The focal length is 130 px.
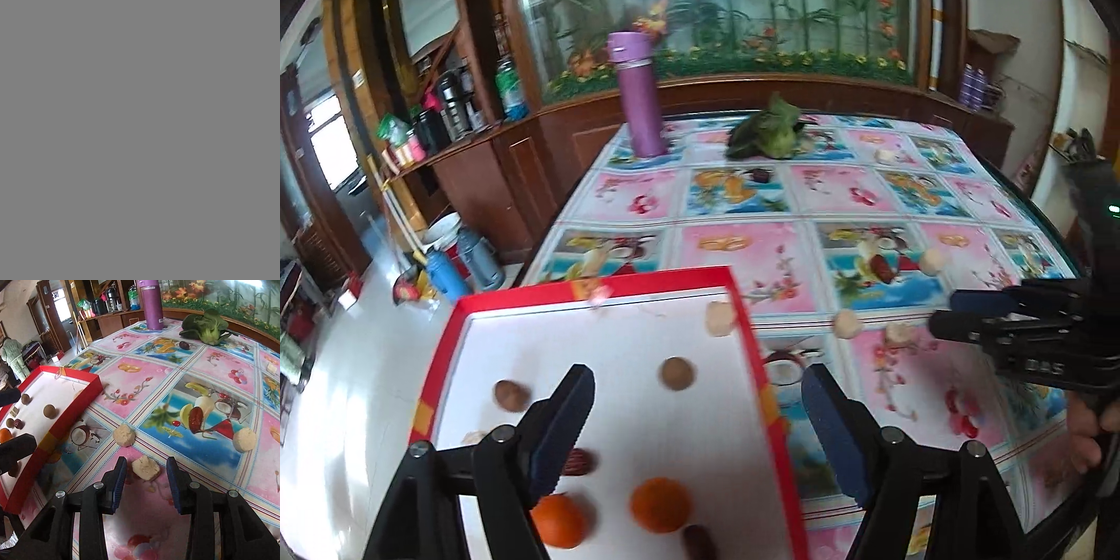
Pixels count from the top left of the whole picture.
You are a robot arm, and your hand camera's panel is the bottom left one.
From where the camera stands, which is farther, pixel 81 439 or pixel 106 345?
pixel 106 345

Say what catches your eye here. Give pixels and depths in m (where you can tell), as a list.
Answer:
- purple bottle [153,304]
- dark date [183,345]: 0.256 m
- beige ball [124,438]: 0.138 m
- beige disc [245,439]: 0.109 m
- tray [70,400]
- red date [195,417]: 0.141 m

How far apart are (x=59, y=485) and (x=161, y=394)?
0.602 ft

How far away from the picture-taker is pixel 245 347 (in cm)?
26.0

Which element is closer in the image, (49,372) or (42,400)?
(42,400)

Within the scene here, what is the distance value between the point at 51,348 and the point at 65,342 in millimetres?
669

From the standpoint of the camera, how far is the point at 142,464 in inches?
4.61

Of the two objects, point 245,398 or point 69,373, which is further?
point 69,373

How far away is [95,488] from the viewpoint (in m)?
0.074

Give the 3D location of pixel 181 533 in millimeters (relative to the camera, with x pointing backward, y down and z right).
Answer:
(-82, 102, 36)

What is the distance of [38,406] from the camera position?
0.211 m

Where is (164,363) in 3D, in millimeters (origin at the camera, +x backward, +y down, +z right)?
(-234, -108, 46)

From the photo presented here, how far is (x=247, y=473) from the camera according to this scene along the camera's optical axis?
100 millimetres

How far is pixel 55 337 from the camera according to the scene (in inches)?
97.77

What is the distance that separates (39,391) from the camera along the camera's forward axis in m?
0.243

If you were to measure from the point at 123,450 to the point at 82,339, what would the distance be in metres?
2.246

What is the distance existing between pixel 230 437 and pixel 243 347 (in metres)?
0.339

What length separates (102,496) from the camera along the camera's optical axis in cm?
7.1
